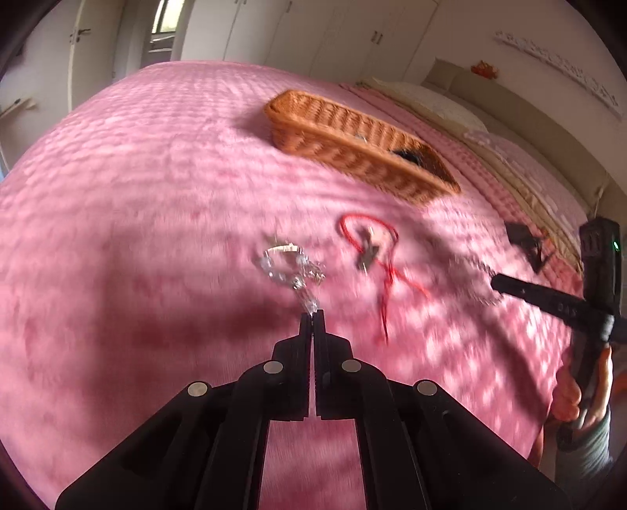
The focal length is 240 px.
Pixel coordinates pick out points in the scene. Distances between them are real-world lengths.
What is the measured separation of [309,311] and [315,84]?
108.7cm

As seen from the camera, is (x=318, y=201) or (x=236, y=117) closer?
(x=318, y=201)

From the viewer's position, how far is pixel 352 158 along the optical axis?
0.278 metres

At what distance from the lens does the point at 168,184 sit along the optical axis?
0.606ft

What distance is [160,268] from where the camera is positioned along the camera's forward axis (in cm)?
13.3

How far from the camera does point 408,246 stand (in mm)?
243

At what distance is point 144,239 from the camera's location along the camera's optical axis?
0.141 metres

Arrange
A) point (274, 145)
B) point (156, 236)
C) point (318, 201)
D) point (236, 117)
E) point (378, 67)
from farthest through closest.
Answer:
point (378, 67), point (236, 117), point (274, 145), point (318, 201), point (156, 236)

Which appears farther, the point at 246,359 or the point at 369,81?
the point at 369,81

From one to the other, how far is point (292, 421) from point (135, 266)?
13.3cm

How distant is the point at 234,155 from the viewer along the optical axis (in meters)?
0.250

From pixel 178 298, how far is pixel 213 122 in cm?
29.5

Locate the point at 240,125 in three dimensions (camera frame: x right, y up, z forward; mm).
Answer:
(-111, 201, 311)

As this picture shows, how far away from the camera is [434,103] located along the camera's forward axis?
95.2cm

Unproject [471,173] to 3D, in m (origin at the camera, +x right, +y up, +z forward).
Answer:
(0.549, 0.301, 0.670)

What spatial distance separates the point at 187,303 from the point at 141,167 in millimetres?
168

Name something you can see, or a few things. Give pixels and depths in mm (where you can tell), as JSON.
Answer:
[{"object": "pink plush bedspread", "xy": [137, 204], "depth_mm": 158}, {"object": "silvery crystal-link bracelet", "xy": [290, 267]}]

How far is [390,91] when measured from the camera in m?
1.131
